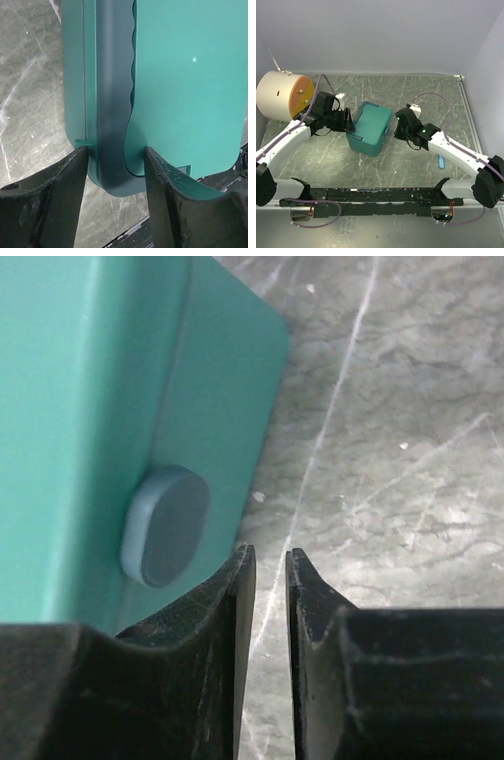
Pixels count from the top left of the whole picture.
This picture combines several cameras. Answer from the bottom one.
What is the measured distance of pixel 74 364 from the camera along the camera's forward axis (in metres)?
0.123

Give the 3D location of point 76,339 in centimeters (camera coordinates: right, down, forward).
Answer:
(-5.0, -4.8, 12.1)

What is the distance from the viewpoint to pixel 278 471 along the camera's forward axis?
0.267m

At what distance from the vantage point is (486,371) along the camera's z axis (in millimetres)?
211

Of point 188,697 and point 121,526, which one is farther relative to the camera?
point 121,526

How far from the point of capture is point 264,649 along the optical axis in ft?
0.971

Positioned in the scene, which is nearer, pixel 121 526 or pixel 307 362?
pixel 121 526

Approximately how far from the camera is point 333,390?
0.244 m

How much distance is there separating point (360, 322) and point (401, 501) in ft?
0.349

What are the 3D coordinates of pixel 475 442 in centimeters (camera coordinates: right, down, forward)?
(12.4, -3.7, 21.9)

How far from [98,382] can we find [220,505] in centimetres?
11.9

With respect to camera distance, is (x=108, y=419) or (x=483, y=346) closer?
(x=108, y=419)

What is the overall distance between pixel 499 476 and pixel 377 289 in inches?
4.93

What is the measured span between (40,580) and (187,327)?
0.330 feet

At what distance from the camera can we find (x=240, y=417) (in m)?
0.217

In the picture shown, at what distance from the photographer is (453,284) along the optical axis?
21.0 cm

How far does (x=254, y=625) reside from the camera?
0.296 meters
